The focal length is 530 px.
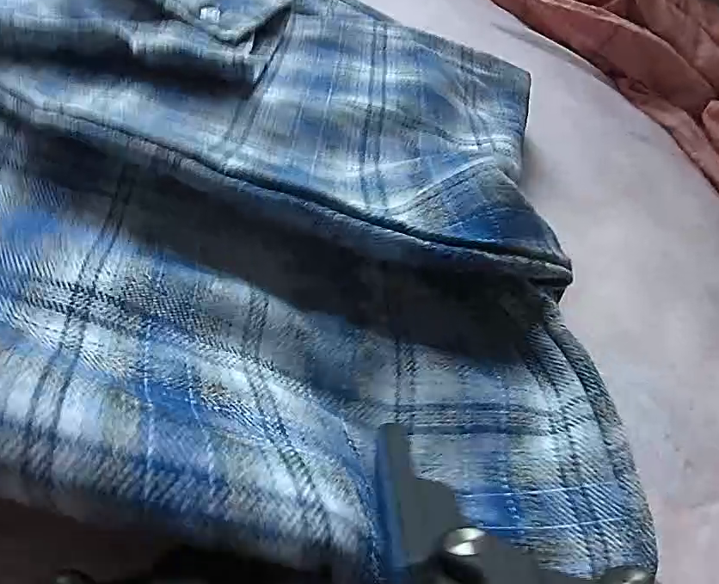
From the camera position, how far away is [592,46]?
537 millimetres

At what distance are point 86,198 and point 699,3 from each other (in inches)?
33.52

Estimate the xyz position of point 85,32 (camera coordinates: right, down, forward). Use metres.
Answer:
(-0.117, -0.113, 0.187)

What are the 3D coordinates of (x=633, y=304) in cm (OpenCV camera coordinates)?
(13.5, 0.6, 23.6)

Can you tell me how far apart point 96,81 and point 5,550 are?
179 mm

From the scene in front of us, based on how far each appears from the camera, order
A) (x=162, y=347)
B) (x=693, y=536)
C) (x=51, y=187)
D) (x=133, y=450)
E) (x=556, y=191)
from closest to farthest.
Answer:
(x=133, y=450)
(x=162, y=347)
(x=51, y=187)
(x=693, y=536)
(x=556, y=191)

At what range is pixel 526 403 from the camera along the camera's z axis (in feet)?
0.450

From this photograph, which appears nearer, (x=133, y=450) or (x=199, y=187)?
(x=133, y=450)

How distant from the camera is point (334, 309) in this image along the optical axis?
14.5 cm

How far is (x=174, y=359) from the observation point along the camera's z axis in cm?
10.5

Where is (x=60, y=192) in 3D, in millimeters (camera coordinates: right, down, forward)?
(-84, -29, 130)

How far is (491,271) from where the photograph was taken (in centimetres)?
14.6

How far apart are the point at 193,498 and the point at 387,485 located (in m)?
0.037

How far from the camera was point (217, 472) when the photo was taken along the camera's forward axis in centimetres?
7.6

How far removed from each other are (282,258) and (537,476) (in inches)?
3.51

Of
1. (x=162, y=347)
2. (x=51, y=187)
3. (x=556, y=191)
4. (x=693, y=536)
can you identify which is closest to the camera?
(x=162, y=347)

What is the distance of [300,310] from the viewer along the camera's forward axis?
13.9 cm

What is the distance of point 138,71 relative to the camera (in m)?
0.199

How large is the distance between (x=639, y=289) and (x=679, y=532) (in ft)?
0.443

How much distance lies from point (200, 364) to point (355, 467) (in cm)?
3.9

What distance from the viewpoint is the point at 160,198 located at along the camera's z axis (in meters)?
0.140

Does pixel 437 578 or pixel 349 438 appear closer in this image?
pixel 437 578

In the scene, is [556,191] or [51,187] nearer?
[51,187]
